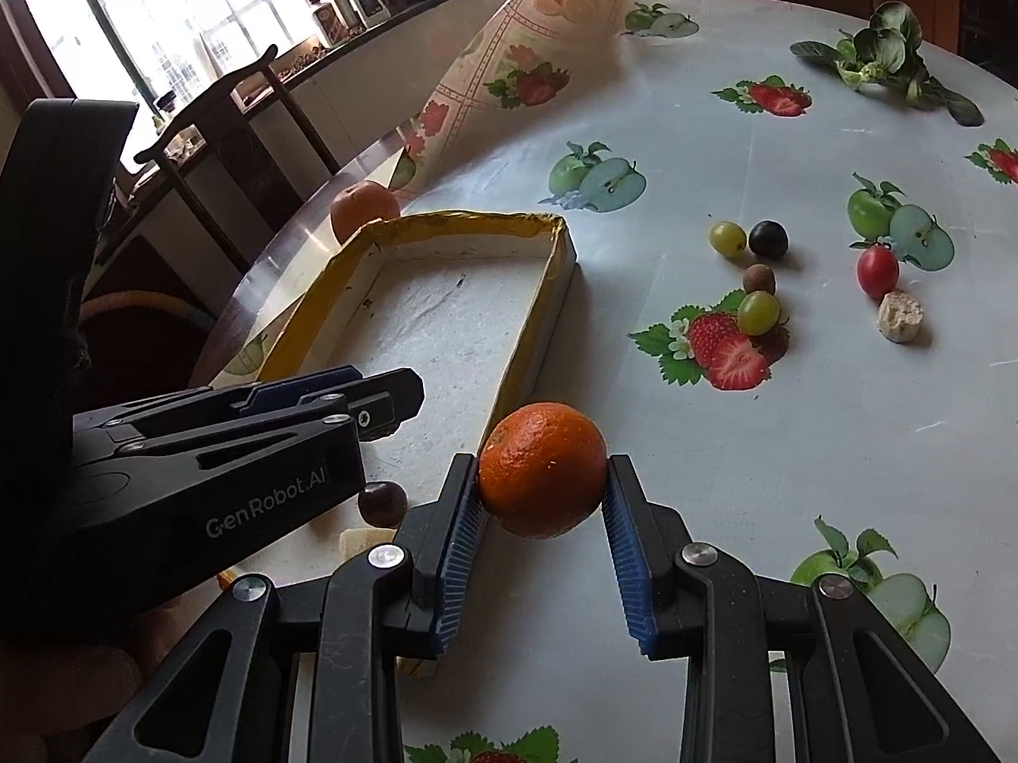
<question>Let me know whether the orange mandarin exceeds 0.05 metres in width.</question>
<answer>no</answer>
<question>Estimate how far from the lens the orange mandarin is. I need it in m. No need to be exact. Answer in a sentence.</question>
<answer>The camera sees the orange mandarin at a depth of 0.11 metres.</answer>
